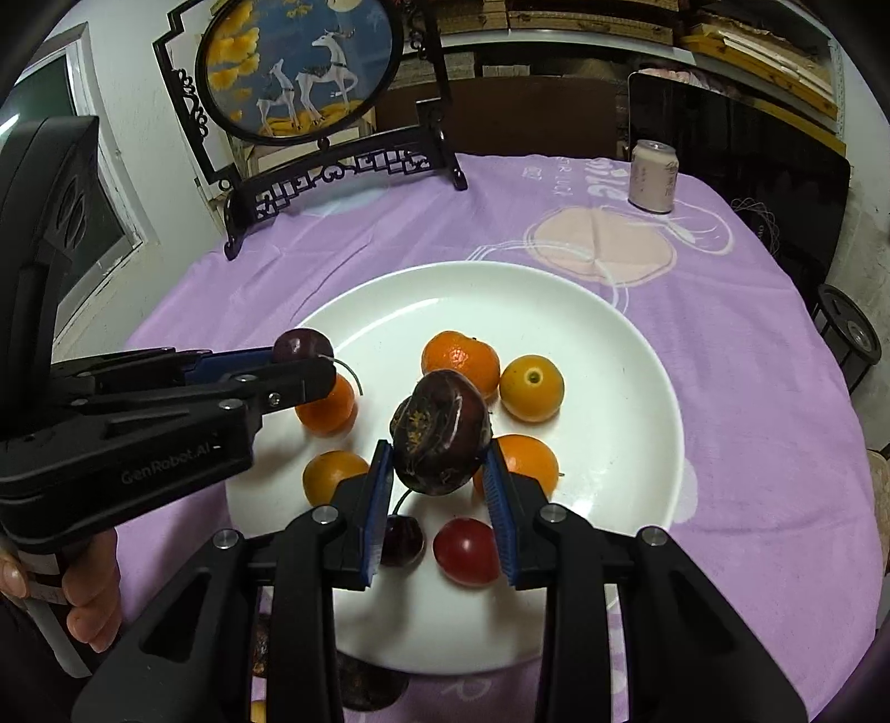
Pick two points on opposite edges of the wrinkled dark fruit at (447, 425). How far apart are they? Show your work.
Real span ≈ 4.0 cm
Edges: (403, 484), (476, 389)
Apparent span = √((476 − 403)² + (484 − 389)²) = 120 px
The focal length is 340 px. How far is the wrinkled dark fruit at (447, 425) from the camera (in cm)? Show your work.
Depth = focal length × real span ÷ apparent span = 340 × 4.0 ÷ 120 = 11.3 cm
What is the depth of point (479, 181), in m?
0.456
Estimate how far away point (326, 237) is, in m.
0.409
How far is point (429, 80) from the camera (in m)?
0.876
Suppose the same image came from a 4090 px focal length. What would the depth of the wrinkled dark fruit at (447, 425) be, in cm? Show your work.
Depth = focal length × real span ÷ apparent span = 4090 × 4.0 ÷ 120 = 136.3 cm
